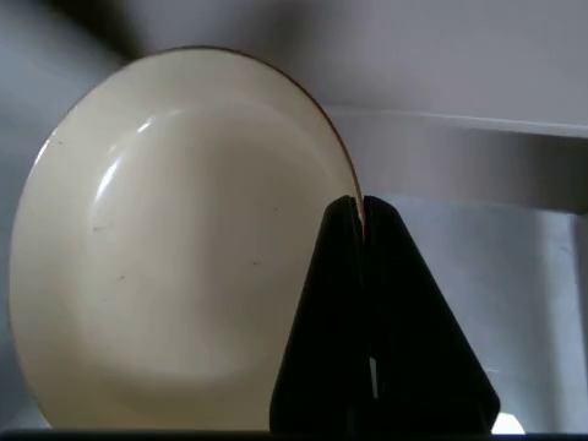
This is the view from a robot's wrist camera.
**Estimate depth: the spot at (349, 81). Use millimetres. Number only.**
277

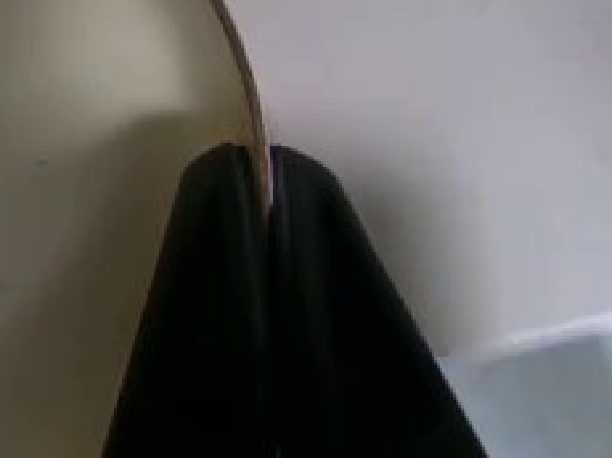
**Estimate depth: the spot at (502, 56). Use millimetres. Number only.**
156

